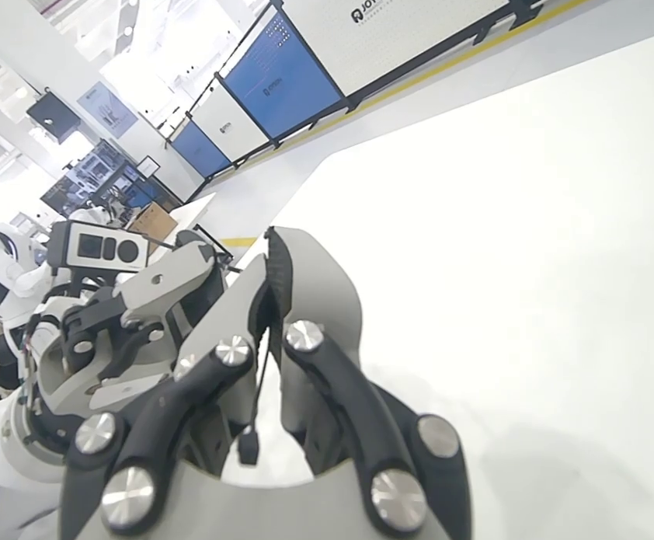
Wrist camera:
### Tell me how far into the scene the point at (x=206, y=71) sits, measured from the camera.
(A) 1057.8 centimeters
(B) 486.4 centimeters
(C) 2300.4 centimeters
(B) 486.4 centimeters

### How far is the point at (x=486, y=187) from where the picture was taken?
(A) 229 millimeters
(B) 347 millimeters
(B) 347 millimeters

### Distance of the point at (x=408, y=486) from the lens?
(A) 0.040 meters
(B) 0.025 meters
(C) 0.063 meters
(C) 0.063 meters

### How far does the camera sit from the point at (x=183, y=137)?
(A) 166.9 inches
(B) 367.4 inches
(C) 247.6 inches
(A) 166.9 inches

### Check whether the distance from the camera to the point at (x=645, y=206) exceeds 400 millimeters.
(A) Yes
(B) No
(B) No

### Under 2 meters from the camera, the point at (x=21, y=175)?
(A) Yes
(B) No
(B) No

